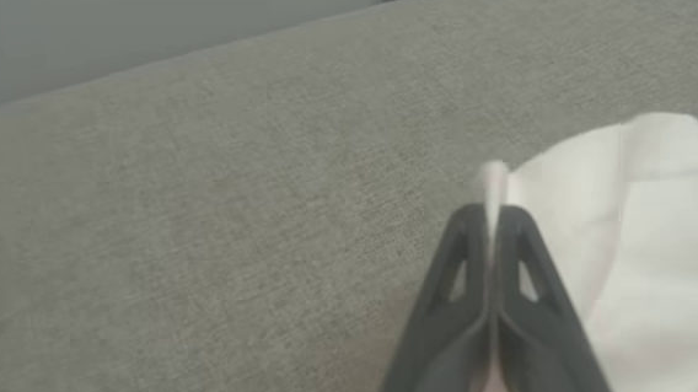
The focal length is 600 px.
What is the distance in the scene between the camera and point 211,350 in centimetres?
15.3

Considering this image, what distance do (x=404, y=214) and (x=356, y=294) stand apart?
0.095 feet

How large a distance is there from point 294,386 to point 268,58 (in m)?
0.12

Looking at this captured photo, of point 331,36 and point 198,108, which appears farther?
point 331,36

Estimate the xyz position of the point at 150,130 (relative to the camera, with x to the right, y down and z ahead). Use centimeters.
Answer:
(-5.8, -2.0, 20.0)

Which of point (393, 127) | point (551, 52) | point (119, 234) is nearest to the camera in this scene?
point (119, 234)

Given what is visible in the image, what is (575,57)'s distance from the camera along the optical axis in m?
0.23

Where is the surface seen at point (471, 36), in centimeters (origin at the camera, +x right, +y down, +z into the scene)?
(4.8, -6.3, 23.4)

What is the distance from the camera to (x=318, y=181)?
18.5 cm

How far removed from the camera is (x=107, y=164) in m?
0.19

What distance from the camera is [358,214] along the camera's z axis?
17.7cm

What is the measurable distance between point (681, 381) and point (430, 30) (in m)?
0.16

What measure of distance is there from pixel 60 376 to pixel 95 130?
0.08 m

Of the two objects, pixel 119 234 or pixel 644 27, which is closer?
pixel 119 234

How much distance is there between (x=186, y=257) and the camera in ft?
0.56

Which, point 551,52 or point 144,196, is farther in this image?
point 551,52

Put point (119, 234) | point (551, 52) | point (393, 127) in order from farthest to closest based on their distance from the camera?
point (551, 52) → point (393, 127) → point (119, 234)

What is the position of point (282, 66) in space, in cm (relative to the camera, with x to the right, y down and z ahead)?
(-2.2, -4.5, 22.1)

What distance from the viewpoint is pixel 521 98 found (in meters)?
0.21

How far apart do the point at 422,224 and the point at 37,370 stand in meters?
0.10

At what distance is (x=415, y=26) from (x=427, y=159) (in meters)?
0.07

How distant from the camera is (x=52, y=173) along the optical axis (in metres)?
0.19

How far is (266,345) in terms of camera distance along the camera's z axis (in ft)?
0.50
